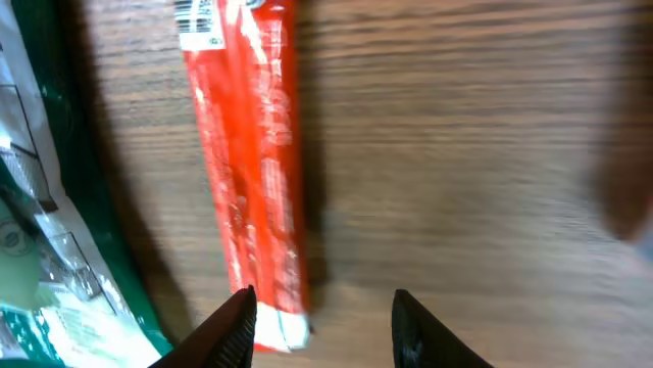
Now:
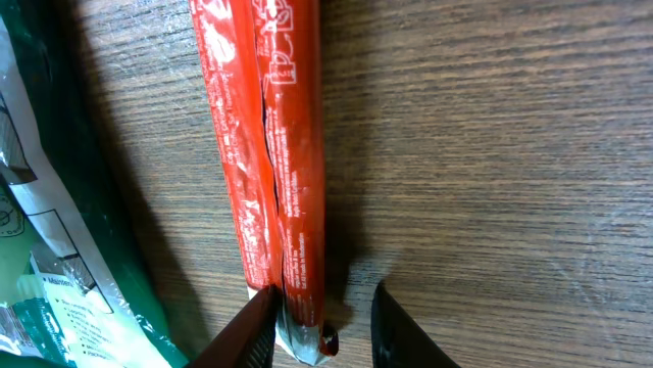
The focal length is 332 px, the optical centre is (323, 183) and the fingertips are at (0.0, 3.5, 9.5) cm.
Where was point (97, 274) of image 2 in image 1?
[103, 282]
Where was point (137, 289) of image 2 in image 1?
[133, 293]
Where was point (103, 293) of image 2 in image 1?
[108, 298]
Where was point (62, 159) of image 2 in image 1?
[75, 188]
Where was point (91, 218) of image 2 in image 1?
[99, 236]
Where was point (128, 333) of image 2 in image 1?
[126, 329]
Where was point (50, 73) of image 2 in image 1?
[71, 125]
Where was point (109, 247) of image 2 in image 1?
[113, 259]
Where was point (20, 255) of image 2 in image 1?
[31, 270]
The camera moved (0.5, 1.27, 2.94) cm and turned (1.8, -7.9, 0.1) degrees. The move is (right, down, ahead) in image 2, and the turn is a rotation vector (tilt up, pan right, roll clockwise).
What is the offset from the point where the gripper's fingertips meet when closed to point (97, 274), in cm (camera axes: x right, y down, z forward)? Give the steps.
In image 1: (103, 282)
Lens distortion: small
Without the rotation = (103, 282) rotated by (-1.8, 7.9, -0.1) degrees = (162, 286)
Parallax in x = 162 - 97 = 65 px
Pixels from centre = 162 - 323 = -161 px
Depth = (focal length * move right - pixels from centre * move ahead) / parallax = (332 * 0.5 - (-161) * 2.94) / 65 = (166 - (-473.34)) / 65 = 639.34 / 65 = 9.8 cm
Right of the camera = (x - centre x) * depth / focal length = (97 - 323) * 9.8 / 332 = -6.7 cm
Down from the camera = (y - centre y) * depth / focal length = (274 - 183) * 9.8 / 332 = 2.7 cm
Offset = (right, down, depth) - fingertips = (-6.7, 2.7, 9.8) - (0.0, 3.5, 9.5) = (-6.7, -0.8, 0.3) cm
Between the fingers? no
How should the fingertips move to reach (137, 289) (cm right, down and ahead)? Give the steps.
In image 1: (133, 293)
Lens distortion: small
Without the rotation = (133, 293) rotated by (-1.8, 7.9, -0.1) degrees = (188, 297)
Parallax in x = 188 - 137 = 51 px
Pixels from centre = 188 - 323 = -135 px
Depth = (focal length * move right - pixels from centre * move ahead) / parallax = (332 * 0.5 - (-135) * 2.94) / 51 = (166 - (-396.9)) / 51 = 562.9 / 51 = 11.0 cm
Right of the camera = (x - centre x) * depth / focal length = (137 - 323) * 11.0 / 332 = -6.2 cm
Down from the camera = (y - centre y) * depth / focal length = (289 - 183) * 11.0 / 332 = 3.5 cm
Offset = (right, down, depth) - fingertips = (-6.2, 3.5, 11.0) - (0.0, 3.5, 9.5) = (-6.2, 0.0, 1.5) cm
Between the fingers? no
